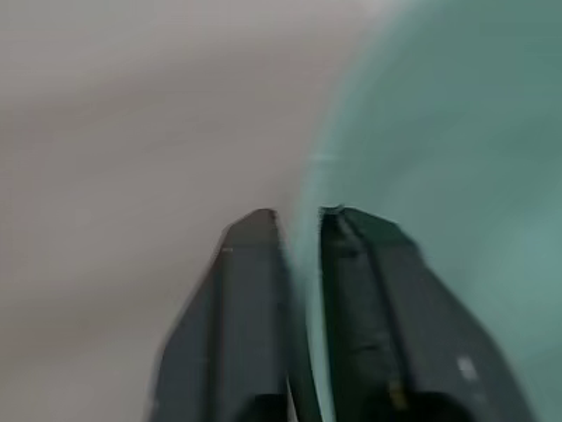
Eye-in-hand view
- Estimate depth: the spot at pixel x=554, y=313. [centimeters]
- 12.9 cm from the camera.
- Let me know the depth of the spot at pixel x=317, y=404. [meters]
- Maybe 0.074 m.
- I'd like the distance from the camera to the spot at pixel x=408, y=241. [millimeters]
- Estimated at 79 mm.
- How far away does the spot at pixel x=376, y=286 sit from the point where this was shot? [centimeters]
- Close to 7.1 cm.
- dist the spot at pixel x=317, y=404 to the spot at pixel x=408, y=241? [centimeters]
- About 2.5 cm, straight-line.
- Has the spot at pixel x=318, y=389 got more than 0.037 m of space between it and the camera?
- Yes.
